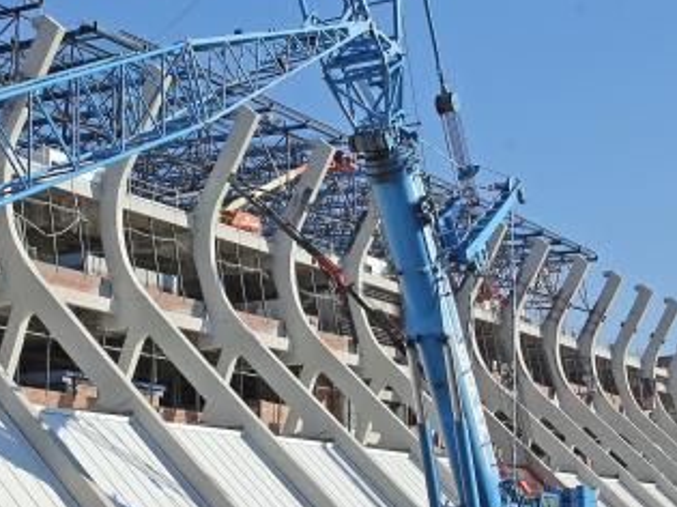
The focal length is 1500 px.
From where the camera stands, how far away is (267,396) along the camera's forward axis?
210 feet

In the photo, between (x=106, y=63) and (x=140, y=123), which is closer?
(x=106, y=63)

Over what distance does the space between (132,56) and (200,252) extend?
18.7 metres

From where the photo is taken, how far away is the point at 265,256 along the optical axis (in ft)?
205

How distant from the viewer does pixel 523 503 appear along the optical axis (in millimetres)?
43542

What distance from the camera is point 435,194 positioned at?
6452 centimetres

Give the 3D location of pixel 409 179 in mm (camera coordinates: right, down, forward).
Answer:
(1846, -1984, 40428)

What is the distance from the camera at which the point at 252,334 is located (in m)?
54.0

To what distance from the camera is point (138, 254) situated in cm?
5926

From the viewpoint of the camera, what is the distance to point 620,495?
2910 inches

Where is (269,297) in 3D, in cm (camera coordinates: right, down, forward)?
(-304, 192, 6542)

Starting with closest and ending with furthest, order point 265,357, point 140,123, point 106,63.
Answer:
point 106,63 → point 140,123 → point 265,357

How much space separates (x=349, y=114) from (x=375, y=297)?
2925 centimetres

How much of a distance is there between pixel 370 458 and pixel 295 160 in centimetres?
1610

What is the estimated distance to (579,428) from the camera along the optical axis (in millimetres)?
78565

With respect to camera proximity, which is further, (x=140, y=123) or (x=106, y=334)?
(x=106, y=334)

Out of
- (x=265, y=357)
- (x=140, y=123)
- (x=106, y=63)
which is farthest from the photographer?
(x=265, y=357)

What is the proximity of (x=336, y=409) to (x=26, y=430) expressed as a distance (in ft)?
99.4

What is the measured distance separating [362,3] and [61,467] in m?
15.6

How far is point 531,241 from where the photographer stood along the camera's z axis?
81.4 meters

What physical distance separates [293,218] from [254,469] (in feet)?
43.4

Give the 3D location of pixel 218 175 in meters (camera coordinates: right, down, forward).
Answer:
(-4.25, -2.76, 52.54)
